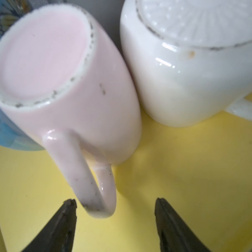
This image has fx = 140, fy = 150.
> What move in the plane at right angles to the fingers makes the tool tip face the pink mug at (x=60, y=87) head-on? I need it in centimeters.
Left 2.0 cm, up 7.5 cm
> How far the fingers are from the white mug at (x=191, y=87)? I need it in centimeters.
8.2 cm
> Lateral shift needed to align the end effector with the yellow tray at (x=202, y=174)? I need it in centimeters.
Right 7.6 cm
